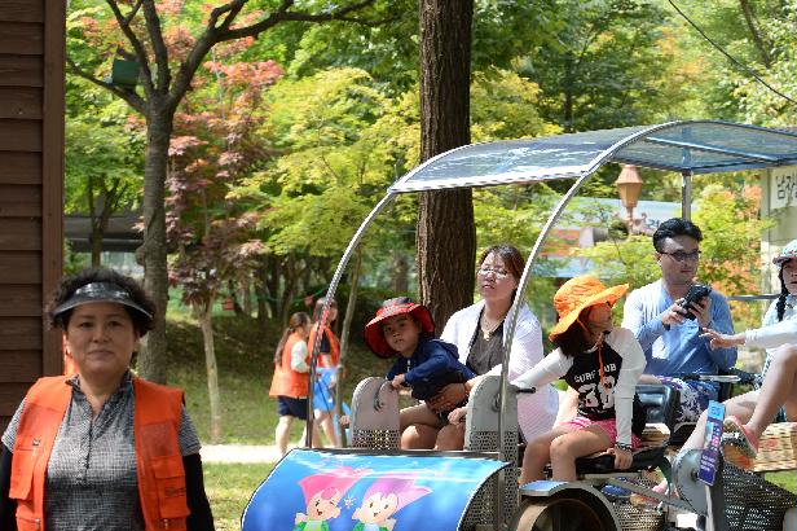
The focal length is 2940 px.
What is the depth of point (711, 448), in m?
12.465
